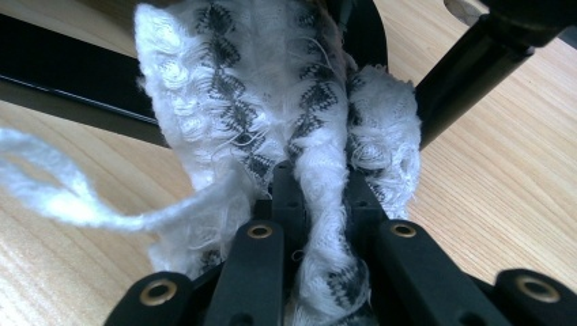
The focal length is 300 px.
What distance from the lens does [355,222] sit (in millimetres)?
76

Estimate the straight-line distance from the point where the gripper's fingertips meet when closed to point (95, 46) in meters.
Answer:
0.100

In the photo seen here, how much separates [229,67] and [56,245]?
7.4 cm

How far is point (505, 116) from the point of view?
0.199m

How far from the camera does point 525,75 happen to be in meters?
0.240

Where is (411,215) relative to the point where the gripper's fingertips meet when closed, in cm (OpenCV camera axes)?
(4.7, 1.7, 2.0)

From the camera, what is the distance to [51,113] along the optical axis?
107 mm

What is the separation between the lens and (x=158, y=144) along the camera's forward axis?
0.107 m

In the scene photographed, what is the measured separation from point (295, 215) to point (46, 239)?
0.244ft

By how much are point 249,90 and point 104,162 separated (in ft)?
0.192

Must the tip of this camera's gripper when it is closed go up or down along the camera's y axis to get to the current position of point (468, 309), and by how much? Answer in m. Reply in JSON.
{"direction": "down", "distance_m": 0.017}

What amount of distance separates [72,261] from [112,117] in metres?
0.050

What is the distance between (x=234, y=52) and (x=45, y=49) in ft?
0.249

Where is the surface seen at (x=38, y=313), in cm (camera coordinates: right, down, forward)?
(-6.6, 4.0, 7.7)

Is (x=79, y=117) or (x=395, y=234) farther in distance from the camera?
(x=79, y=117)

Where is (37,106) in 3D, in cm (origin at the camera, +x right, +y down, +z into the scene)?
(-9.0, -2.0, 10.5)

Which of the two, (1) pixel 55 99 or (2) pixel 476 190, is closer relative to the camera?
(1) pixel 55 99

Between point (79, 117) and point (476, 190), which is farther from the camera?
point (476, 190)

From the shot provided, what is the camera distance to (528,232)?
0.147m

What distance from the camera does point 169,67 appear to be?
0.286 ft

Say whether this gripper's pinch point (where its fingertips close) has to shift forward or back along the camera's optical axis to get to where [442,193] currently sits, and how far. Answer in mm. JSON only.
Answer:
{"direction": "forward", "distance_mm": 32}

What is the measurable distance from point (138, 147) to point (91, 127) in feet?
0.060

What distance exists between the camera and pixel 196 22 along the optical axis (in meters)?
0.090

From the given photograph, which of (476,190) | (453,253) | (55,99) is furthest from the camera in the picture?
(476,190)

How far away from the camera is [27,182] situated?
77 mm

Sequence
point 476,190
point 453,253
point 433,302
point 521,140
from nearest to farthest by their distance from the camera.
point 433,302 < point 453,253 < point 476,190 < point 521,140

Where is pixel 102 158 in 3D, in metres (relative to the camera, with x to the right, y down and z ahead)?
(-0.066, -0.002, 0.104)
